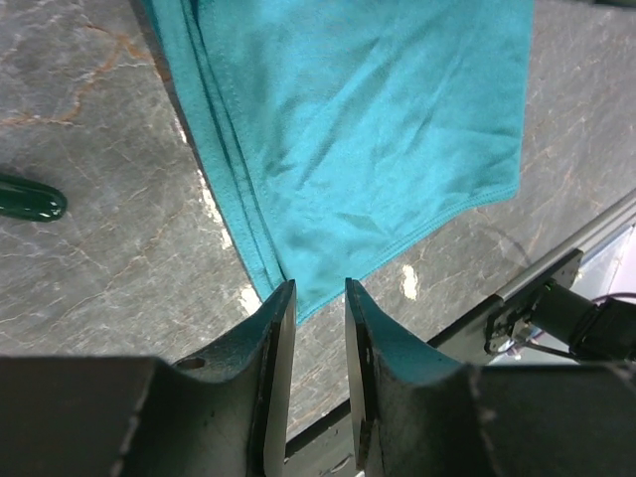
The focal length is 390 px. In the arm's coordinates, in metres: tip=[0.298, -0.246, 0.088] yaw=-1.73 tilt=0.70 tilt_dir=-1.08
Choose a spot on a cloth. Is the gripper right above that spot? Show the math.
Cloth: at (352, 123)
Going straight down, the gripper lands at: (236, 218)
Gap right in the image: about 0.077 m
Gap up in the image: about 0.041 m
Image right, in the arm's axes = (cos(yaw), sin(yaw)) = (cos(-1.73), sin(-1.73)) = (-0.159, -0.987)
Image up, in the arm's axes = (-sin(yaw), cos(yaw)) = (0.987, -0.159)
Move = gap right * image right + gap up * image up = 0.077 * (-0.159, -0.987) + 0.041 * (0.987, -0.159) = (0.028, -0.083) m
Goal = tip + move = (0.298, -0.246) + (0.028, -0.083) = (0.326, -0.329) m
Distance to move = sqrt(0.028^2 + (-0.083)^2) = 0.088 m
Lined up (within 0.02 m)? 0.088 >= 0.02, so no
